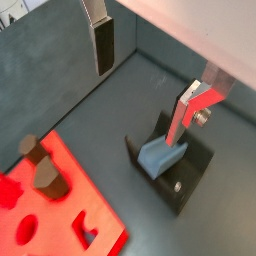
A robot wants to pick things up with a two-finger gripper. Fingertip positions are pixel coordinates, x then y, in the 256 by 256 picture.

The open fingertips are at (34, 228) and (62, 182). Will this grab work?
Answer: No

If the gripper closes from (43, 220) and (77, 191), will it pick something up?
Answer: No

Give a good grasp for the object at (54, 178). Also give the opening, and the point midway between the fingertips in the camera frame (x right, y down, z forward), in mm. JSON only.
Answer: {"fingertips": [[40, 205], [66, 163]], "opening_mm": 63, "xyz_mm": [-121, 70, 266]}

